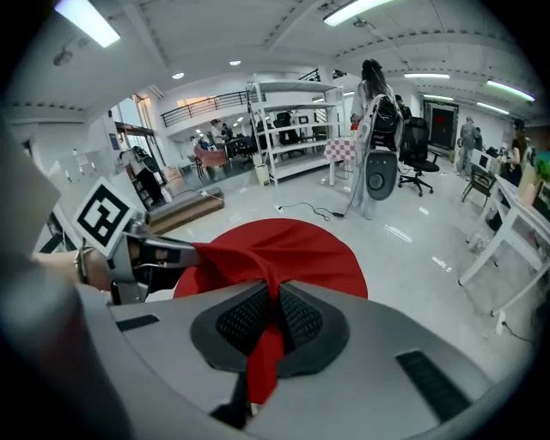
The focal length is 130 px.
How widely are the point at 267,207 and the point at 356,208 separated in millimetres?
1152

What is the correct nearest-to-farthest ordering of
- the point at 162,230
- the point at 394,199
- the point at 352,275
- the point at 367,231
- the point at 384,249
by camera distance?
the point at 352,275 < the point at 384,249 < the point at 367,231 < the point at 394,199 < the point at 162,230

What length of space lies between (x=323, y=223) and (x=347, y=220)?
27.2 cm

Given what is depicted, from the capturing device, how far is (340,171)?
2.43 m

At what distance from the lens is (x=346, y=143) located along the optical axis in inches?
54.03

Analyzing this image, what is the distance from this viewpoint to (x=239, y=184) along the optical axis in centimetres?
260.6

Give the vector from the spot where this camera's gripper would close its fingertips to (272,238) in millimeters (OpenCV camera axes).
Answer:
(-5, 10, 294)

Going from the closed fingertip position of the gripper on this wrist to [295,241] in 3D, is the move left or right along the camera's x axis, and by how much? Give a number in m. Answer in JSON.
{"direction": "right", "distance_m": 0.061}

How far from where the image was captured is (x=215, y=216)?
191.0cm

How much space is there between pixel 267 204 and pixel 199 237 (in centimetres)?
104.4

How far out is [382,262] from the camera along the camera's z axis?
849 millimetres

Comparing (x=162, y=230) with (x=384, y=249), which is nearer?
(x=384, y=249)

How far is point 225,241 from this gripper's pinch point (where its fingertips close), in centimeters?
37.6

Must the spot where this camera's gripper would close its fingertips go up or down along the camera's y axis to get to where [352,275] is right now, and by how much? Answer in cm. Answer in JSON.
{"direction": "down", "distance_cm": 7.3}

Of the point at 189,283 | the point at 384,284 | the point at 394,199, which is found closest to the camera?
the point at 189,283

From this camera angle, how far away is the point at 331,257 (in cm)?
30.0

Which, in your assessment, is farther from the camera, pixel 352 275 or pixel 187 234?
pixel 187 234

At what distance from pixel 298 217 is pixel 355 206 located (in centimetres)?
72.5

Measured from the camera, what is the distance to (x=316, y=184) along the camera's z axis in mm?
2125

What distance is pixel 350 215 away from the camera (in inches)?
53.40

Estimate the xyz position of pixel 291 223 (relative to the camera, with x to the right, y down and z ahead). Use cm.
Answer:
(5.1, 1.9, 43.7)

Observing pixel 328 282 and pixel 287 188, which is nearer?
pixel 328 282

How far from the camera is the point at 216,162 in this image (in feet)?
9.22

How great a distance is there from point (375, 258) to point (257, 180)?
2.51 metres

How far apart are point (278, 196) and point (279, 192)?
0.11 metres

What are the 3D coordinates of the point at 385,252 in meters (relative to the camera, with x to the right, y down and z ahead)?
(0.937, 0.293, 0.909)

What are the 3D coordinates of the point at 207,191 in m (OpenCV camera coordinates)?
(-1.338, -0.525, 2.315)
